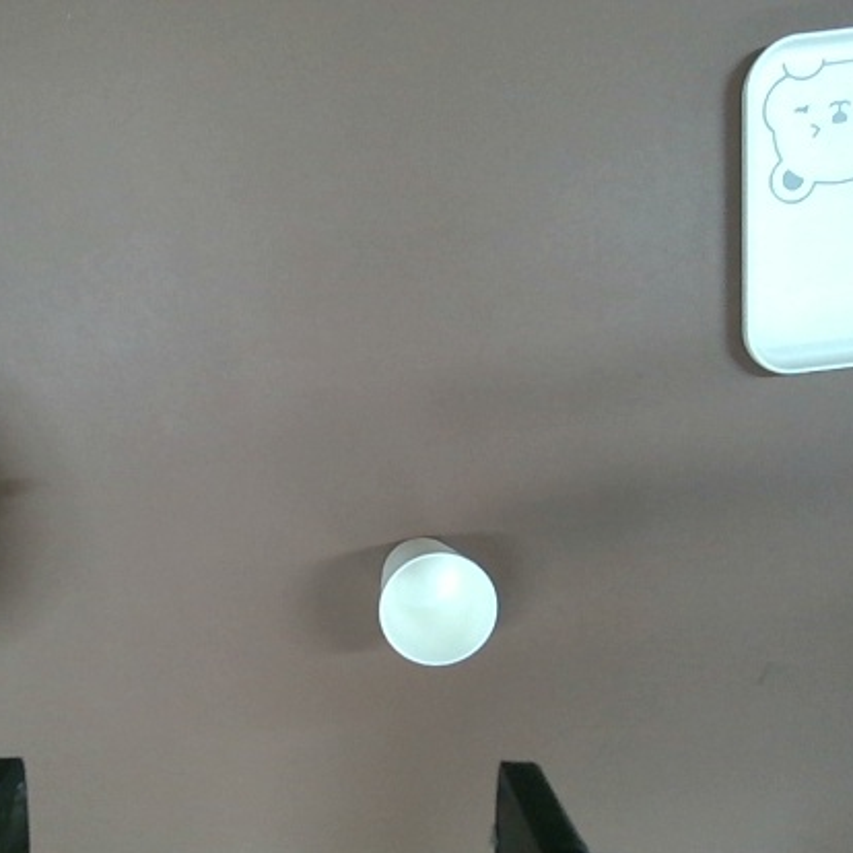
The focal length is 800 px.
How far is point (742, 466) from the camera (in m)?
0.588
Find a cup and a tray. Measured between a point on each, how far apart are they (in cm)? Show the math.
Cup: pixel (435, 598), depth ≈ 51.8 cm
Tray: pixel (851, 112), depth ≈ 53.7 cm
Difference in the image plane ≈ 43.5 cm
Depth difference = 53.7 - 51.8 = 1.9 cm
Straight-line distance = √(difference in the image plane² + depth difference²) = √(43.5² + 1.9²) = 43.5 cm
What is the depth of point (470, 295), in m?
0.563
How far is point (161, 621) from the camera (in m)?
0.610
